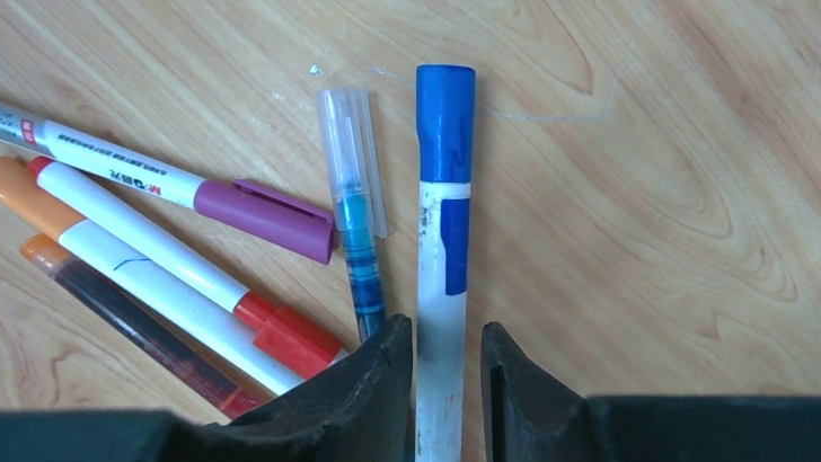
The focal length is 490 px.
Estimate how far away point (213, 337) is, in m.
0.149
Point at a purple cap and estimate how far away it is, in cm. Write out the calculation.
Location: (252, 207)
Edge pixels: (200, 186), (331, 239)
Apparent size = sqrt((331 - 200)**2 + (239 - 186)**2) = 141 px
Actual size ~ 4.1 cm
Distance from the camera = focal length * actual size / apparent size = 490 * 4.1 / 141 = 14.2 cm
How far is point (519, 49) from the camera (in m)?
0.137
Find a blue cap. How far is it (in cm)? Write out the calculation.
Location: (443, 81)
Edge pixels: (446, 65), (446, 181)
Apparent size = 181 - 65 = 116 px
Actual size ~ 3.0 cm
Distance from the camera = focal length * actual size / apparent size = 490 * 3.0 / 116 = 12.7 cm
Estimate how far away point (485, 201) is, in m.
0.148
